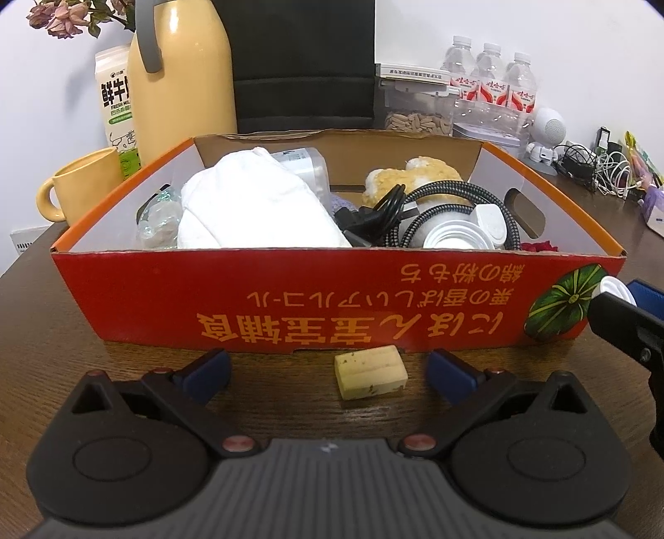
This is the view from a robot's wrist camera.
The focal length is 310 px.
### To touch the yellow plush toy, would the camera have to travel farther than the small pale yellow rectangular block near (x=371, y=372) is from it?
[A] yes
[B] no
[A] yes

### Zoomed in at the top of this image and scrolling down, which of the yellow plush toy or the small pale yellow rectangular block near (x=371, y=372) comes into view first?
[A] the yellow plush toy
[B] the small pale yellow rectangular block
[A] the yellow plush toy

